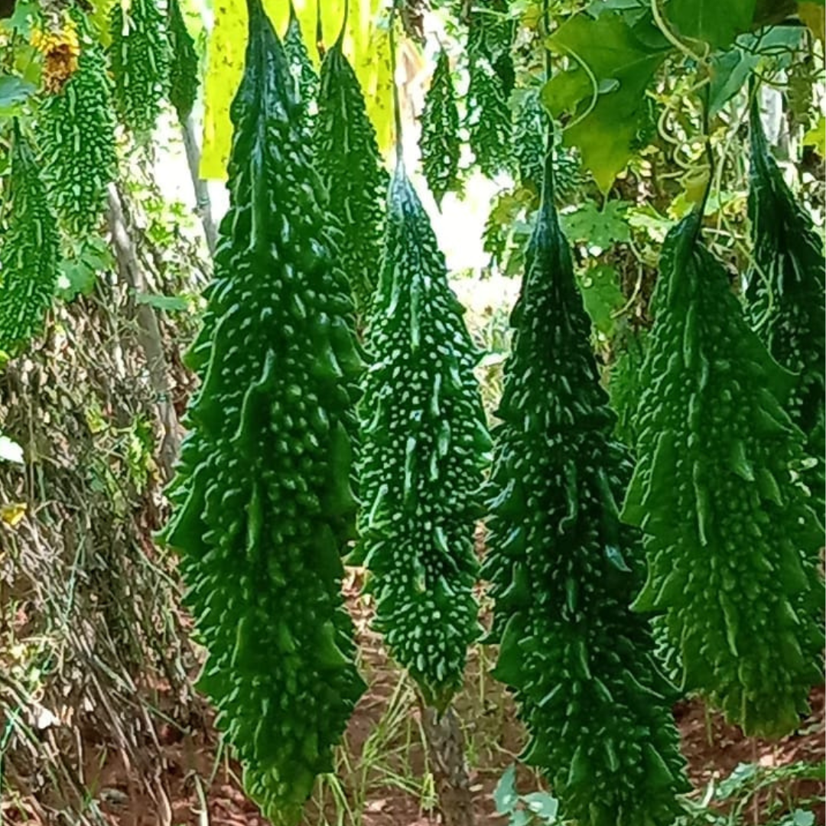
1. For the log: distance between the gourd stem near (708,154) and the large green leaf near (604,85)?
2.4 in
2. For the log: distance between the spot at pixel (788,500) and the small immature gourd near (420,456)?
6.0 in
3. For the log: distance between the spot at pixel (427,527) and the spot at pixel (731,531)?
5.3 in
